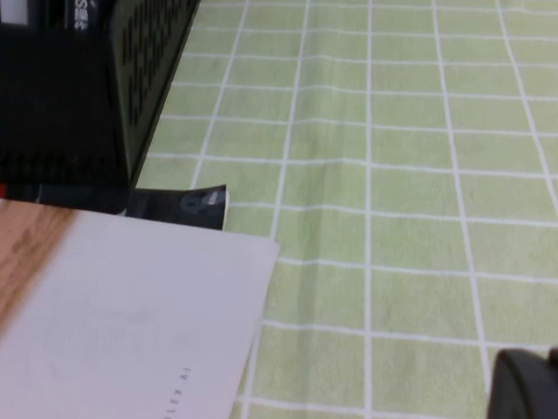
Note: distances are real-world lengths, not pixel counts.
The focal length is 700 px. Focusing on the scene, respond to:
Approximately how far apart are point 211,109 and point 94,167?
10.2cm

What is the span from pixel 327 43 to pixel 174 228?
0.710ft

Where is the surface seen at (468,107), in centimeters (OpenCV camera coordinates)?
(11.6, -6.3, 43.5)

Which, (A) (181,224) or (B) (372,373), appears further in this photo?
(A) (181,224)

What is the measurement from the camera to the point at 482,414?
27.5cm

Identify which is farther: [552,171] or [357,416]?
[552,171]

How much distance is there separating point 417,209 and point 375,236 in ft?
0.102

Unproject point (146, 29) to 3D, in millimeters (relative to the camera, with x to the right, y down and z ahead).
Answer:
(-72, -99, 382)

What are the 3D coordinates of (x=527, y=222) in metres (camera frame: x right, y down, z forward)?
(0.124, 0.006, 0.357)

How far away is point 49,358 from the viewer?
284mm

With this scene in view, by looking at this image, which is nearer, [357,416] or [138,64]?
[357,416]

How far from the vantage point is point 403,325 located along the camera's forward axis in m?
0.307

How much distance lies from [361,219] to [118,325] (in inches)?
5.24

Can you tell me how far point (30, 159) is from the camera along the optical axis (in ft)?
1.164

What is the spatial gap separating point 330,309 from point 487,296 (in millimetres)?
72

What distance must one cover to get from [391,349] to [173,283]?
0.100 metres

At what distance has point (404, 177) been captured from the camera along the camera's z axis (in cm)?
38.4

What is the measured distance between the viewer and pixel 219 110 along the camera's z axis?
0.433 m

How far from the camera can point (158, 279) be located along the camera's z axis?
0.317 metres

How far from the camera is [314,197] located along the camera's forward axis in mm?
370

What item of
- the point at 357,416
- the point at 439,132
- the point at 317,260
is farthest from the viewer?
the point at 439,132

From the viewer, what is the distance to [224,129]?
0.418 metres

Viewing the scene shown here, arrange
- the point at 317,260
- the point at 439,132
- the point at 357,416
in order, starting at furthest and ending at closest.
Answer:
1. the point at 439,132
2. the point at 317,260
3. the point at 357,416
